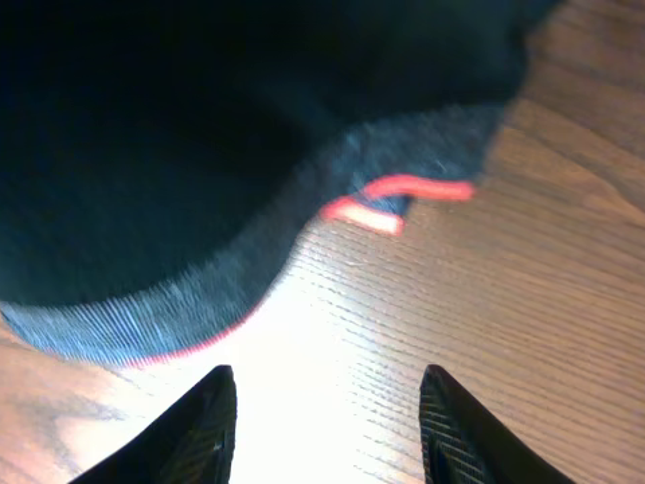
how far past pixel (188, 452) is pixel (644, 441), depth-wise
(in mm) 137 mm
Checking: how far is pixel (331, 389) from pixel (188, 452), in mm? 165 mm
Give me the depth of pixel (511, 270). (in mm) 203 mm
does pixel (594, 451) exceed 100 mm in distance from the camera Yes
